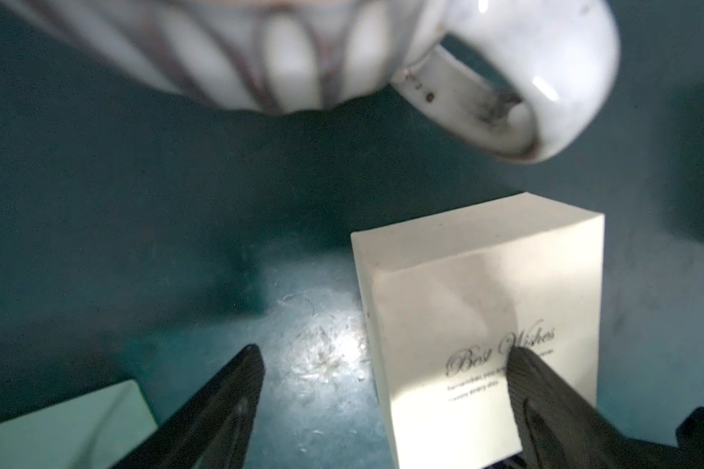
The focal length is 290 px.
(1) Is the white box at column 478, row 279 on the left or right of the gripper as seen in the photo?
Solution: right
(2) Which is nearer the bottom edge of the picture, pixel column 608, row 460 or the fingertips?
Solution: pixel column 608, row 460
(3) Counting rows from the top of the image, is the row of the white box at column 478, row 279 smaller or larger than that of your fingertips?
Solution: smaller
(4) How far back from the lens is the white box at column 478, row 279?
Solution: 84 mm
